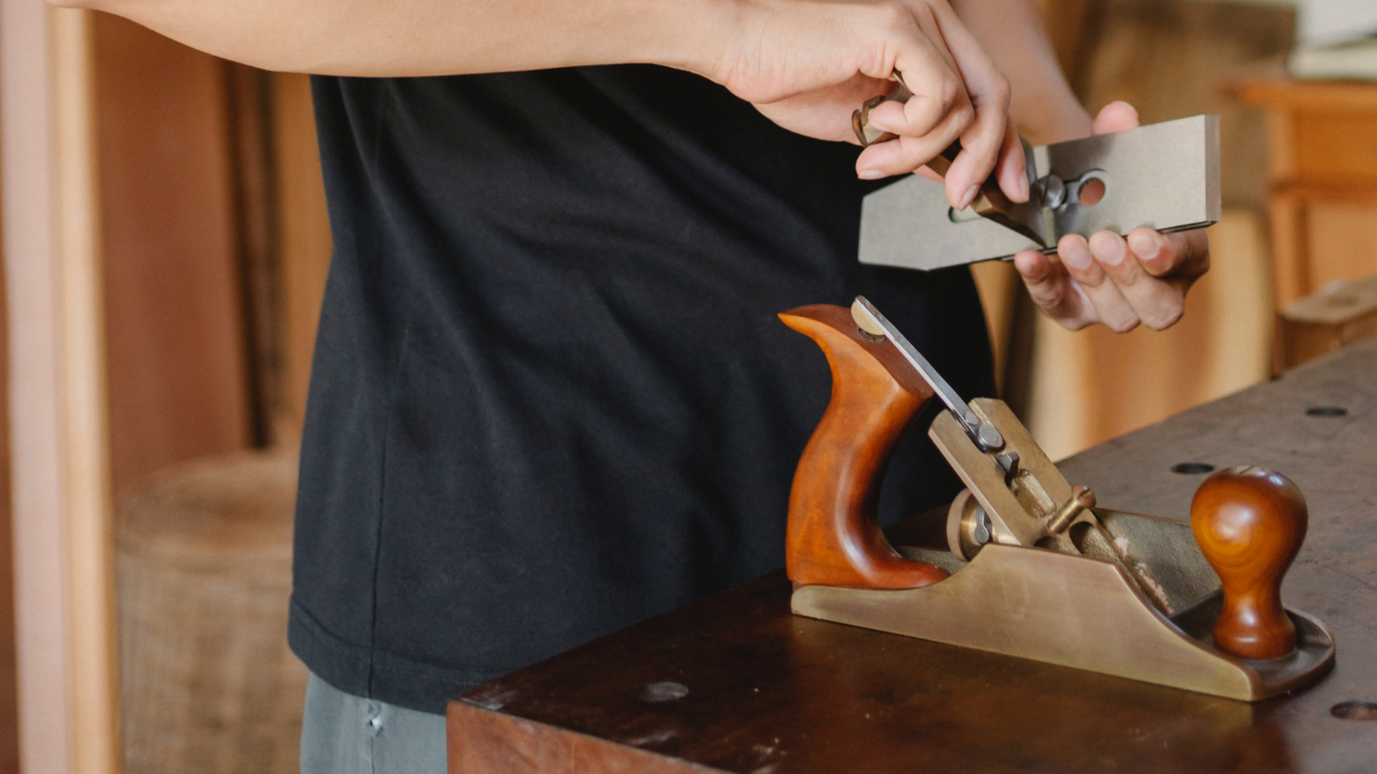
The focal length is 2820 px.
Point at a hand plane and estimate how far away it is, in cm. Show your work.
Position in the image: (1036, 540)
Endpoints: (804, 450), (1330, 656)
Size in the image = √((1330 - 804)² + (656 - 450)²) = 565 px
Real size ≈ 23.3 cm
Depth = focal length · real size / size in the image = 2820 · 23.3 / 565 = 116.3 cm
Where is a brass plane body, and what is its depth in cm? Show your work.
Position in the image: (1065, 580)
Endpoints: (798, 588), (1332, 662)
Size in the image = √((1332 - 798)² + (662 - 588)²) = 539 px
Real size ≈ 22.0 cm
Depth = focal length · real size / size in the image = 2820 · 22.0 / 539 = 115.1 cm
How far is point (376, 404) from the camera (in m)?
1.337
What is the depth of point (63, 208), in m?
1.861
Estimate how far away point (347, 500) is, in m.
1.355
